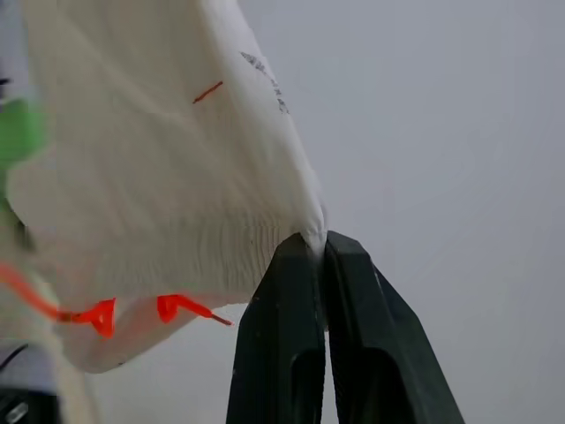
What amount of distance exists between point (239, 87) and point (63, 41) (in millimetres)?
160

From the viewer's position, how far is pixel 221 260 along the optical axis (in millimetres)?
117

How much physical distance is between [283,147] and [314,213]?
0.059ft

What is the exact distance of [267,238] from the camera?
0.332ft

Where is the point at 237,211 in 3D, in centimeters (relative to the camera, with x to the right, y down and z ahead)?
(-1.3, 0.0, 10.8)

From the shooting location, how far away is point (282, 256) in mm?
76

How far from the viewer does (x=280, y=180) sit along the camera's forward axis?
8.8 centimetres

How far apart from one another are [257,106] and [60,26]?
16.8 centimetres

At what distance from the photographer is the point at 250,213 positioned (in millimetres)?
104

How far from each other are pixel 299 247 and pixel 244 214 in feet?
0.10

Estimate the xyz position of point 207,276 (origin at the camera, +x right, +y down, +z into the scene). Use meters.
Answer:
(-0.025, 0.023, 0.122)

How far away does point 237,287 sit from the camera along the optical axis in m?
0.11

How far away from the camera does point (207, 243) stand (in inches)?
4.71

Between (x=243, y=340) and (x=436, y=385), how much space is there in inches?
1.36

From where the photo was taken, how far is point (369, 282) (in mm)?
71

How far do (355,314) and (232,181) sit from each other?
59 mm

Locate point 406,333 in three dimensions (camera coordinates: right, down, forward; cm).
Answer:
(2.4, 2.3, 6.4)

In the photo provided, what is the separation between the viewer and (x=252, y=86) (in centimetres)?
8.6
